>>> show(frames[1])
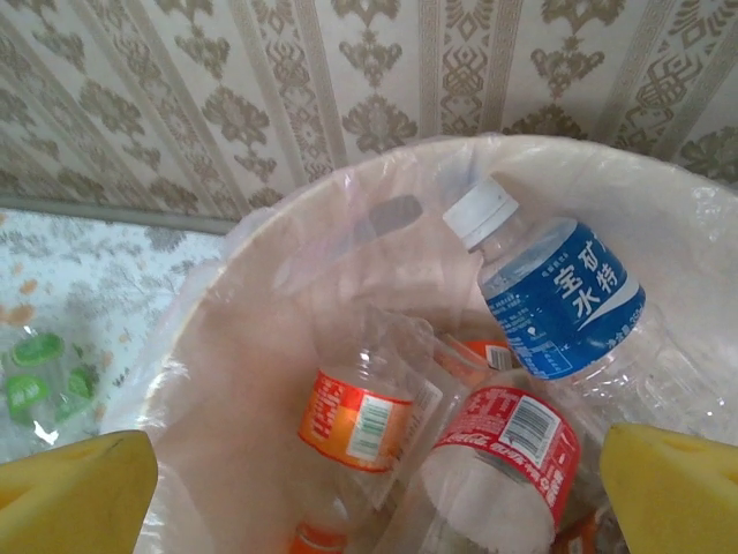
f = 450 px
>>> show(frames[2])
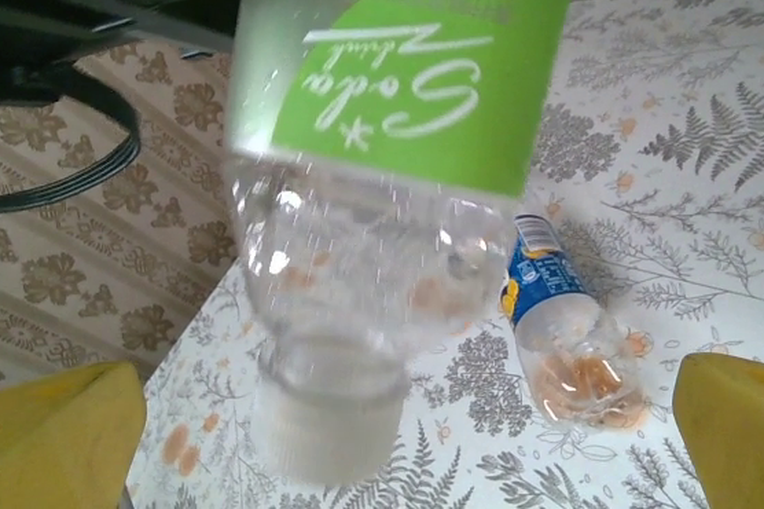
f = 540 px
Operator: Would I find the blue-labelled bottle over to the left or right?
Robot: right
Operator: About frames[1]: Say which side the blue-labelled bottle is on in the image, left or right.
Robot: right
